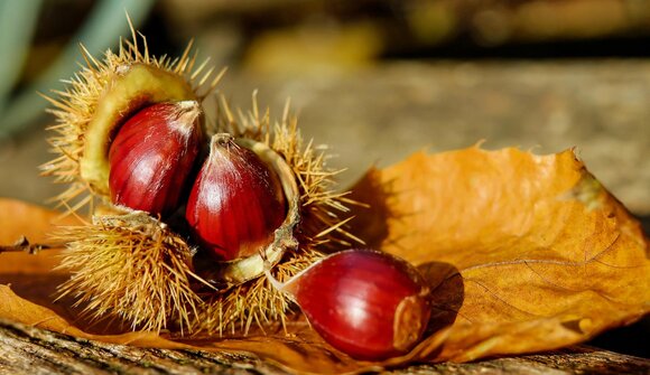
true length of the chestnut near (362,302) - 33 mm
object width the chestnut near (362,302) - 21 mm
the spiny husk near (307,235)_width - 53 mm
greater camera distance (the chestnut near (362,302), the spiny husk near (307,235)) - the spiny husk
the dried leaf near (510,247) depth (from camera) - 236 mm
